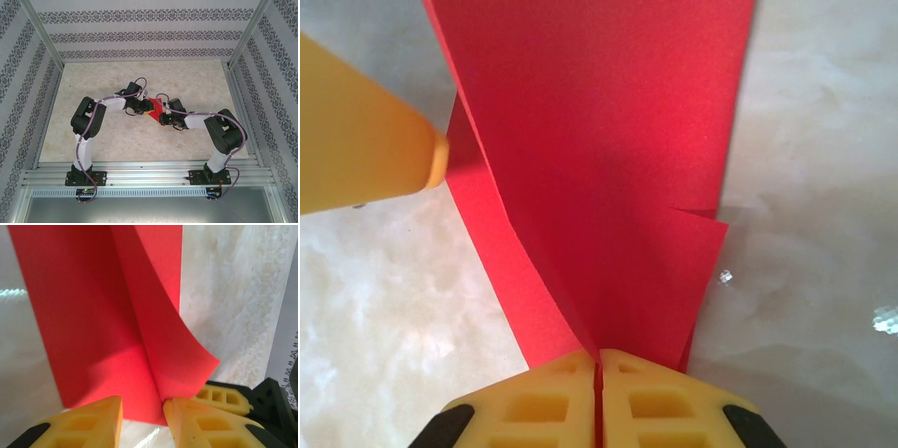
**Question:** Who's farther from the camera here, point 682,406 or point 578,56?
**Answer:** point 578,56

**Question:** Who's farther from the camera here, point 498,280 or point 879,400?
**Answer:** point 498,280

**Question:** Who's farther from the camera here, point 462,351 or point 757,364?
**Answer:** point 462,351

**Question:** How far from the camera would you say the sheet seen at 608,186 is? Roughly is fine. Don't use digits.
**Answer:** ten centimetres

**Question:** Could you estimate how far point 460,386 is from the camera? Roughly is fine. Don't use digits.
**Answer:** eleven centimetres

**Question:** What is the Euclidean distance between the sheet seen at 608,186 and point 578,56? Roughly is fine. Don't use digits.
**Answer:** four centimetres

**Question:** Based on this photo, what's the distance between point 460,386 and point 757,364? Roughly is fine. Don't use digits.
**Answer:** nine centimetres

